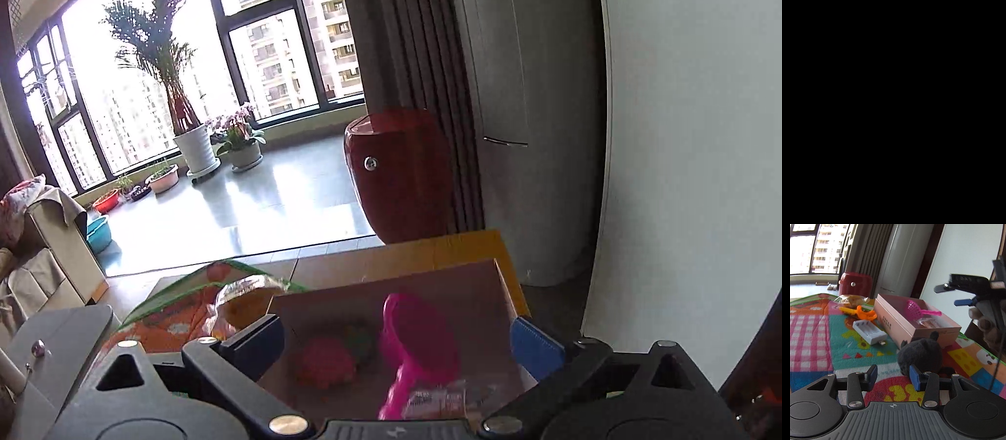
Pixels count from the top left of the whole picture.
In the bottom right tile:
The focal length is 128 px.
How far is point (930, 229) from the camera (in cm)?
79.5
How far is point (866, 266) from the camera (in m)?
1.041
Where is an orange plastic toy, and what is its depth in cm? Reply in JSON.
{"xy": [862, 313], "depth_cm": 33.2}
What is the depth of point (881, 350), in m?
0.270
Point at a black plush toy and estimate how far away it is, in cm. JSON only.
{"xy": [920, 354], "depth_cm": 19.3}
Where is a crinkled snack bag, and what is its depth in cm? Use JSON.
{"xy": [853, 299], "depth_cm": 36.3}
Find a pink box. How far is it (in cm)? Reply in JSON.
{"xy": [901, 325], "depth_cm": 27.5}
